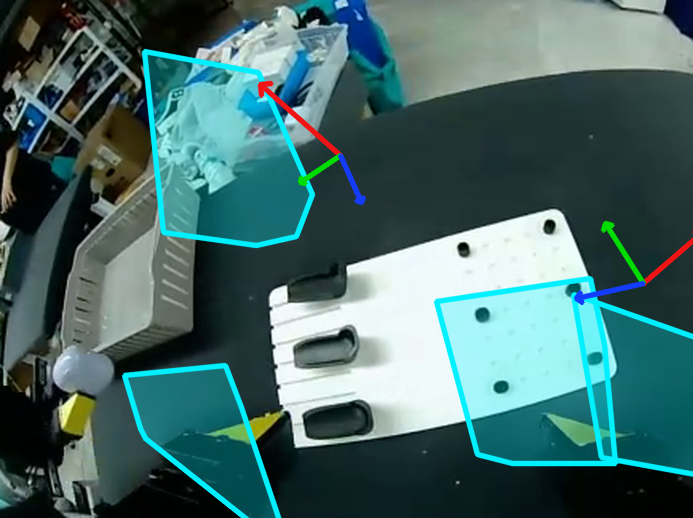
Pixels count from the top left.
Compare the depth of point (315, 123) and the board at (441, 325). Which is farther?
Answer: point (315, 123)
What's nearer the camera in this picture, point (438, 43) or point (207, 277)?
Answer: point (207, 277)
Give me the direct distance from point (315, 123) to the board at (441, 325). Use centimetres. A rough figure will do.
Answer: approximately 51 cm
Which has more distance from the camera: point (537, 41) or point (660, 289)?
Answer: point (537, 41)
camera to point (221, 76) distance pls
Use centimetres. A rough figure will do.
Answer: approximately 100 cm
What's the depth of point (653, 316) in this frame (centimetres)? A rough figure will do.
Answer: approximately 20 cm
